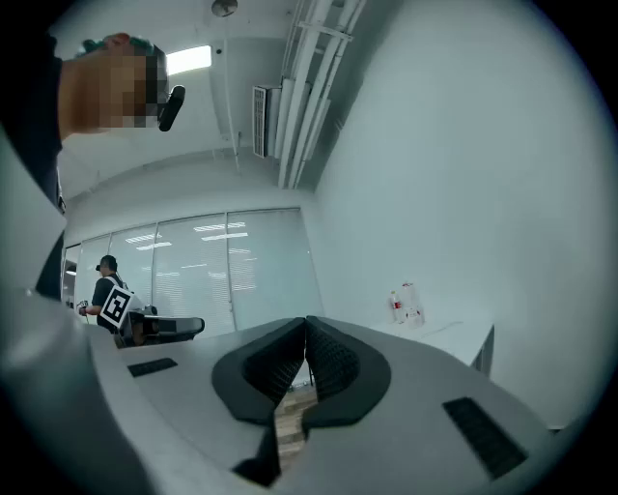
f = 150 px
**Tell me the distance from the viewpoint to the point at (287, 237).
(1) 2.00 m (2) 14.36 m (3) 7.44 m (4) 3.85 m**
1

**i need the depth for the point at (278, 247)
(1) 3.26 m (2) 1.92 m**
2

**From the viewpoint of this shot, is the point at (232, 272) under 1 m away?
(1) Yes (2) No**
2

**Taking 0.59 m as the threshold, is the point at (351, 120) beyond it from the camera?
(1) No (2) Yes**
2

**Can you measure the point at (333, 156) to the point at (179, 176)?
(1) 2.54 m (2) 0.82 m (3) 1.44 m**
1

